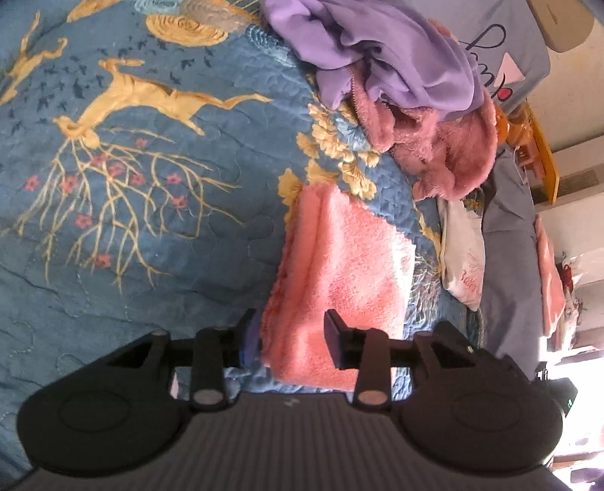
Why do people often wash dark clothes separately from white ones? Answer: Dye from dark clothes can run in the wash and stain the white ones.
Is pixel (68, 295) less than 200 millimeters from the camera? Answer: Yes.
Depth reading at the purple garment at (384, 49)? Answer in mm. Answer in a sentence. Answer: It's 250 millimeters away.
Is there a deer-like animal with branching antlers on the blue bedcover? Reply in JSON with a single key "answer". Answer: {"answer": "yes"}
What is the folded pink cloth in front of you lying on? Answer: The folded pink cloth is lying on a blue patterned bedcover.
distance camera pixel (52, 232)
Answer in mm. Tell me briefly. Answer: About 130 millimeters from the camera.
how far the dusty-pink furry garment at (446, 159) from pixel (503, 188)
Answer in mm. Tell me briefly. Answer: Close to 264 millimeters.
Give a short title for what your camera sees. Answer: Gripper Over Laundry on a Bed
